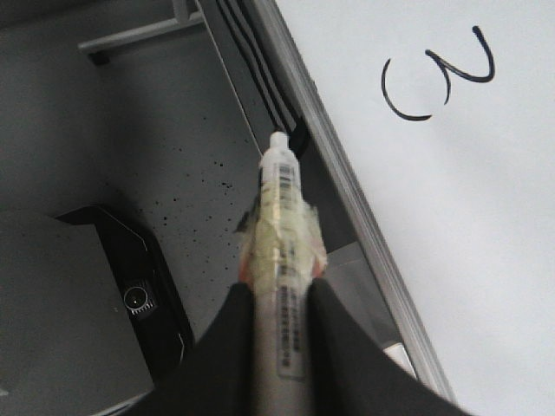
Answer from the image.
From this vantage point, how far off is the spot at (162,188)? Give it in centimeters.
118 centimeters.

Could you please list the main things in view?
A white pen-like object with a pointed tip, a white surface with a grey edge and black strokes, a dark grey floor, and a black and grey item at the lower left are in view.

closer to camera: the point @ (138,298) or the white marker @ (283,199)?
The white marker.

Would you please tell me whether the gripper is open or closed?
The gripper appears to be closed around an object.

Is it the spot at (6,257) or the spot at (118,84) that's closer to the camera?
The spot at (6,257).

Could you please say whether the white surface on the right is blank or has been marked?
It has been marked with a few curved black strokes.

